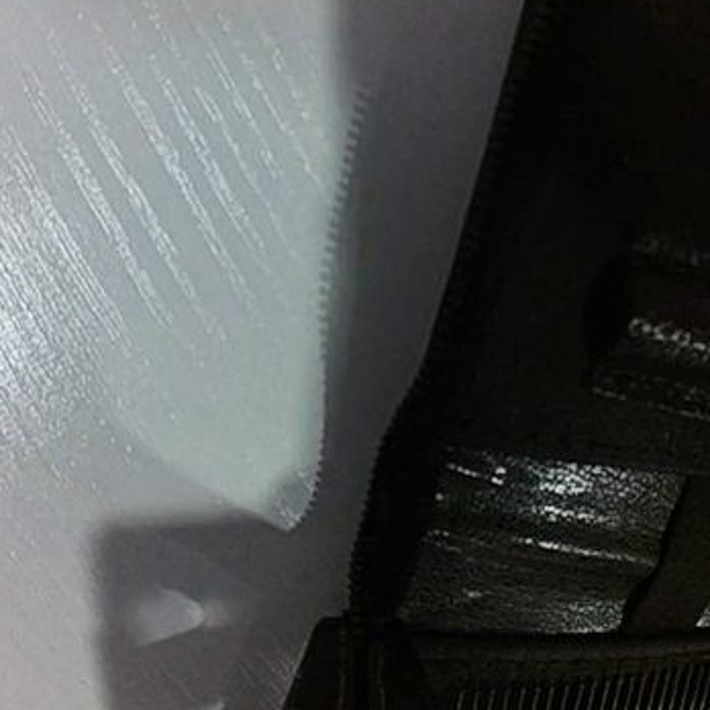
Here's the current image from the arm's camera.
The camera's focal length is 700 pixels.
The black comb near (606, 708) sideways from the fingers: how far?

44mm to the right.

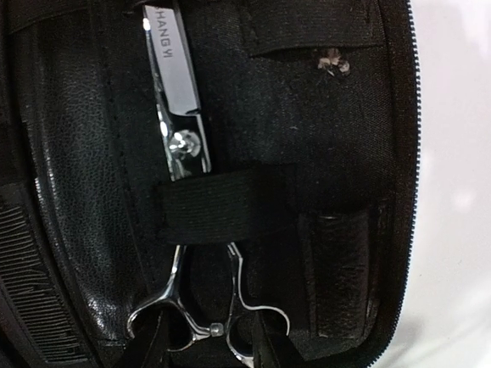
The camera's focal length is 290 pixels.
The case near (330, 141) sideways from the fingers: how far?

33mm to the right.

